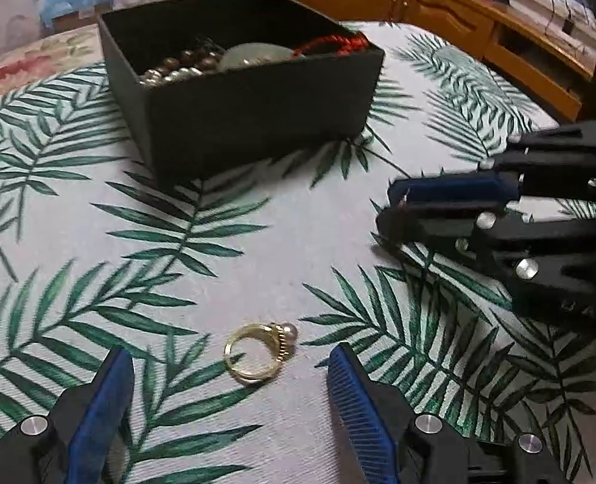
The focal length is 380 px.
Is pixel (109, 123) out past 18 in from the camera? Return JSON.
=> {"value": false}
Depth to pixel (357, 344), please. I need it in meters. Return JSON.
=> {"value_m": 0.137}
